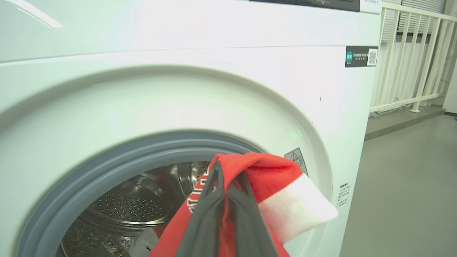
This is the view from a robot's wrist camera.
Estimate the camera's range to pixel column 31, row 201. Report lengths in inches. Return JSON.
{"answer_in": 5.8}

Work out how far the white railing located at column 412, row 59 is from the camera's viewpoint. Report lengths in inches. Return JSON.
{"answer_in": 50.7}

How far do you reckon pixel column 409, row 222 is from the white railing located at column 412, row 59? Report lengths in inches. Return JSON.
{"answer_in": 45.5}

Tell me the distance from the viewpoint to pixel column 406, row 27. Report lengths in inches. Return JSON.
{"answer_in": 45.7}

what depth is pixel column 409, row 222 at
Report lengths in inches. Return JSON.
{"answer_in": 30.2}

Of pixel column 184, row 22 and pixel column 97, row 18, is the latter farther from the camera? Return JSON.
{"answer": false}

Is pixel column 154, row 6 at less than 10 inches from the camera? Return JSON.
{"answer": true}

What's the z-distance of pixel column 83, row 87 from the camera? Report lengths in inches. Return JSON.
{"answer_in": 5.4}

